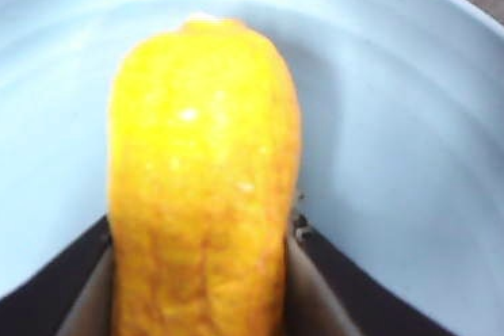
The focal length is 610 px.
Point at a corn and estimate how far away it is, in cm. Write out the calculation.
Pixel: (202, 180)
Edges: (110, 228), (287, 228)
Apparent span = 287 − 110 = 177 px
Physical span ≈ 3.3 cm
Depth = focal length × physical span ÷ apparent span = 610 × 3.3 ÷ 177 = 11.4 cm
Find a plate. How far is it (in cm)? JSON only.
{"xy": [434, 128], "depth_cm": 13.8}
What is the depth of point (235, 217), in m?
0.106
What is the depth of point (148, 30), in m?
0.151
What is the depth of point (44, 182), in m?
0.149
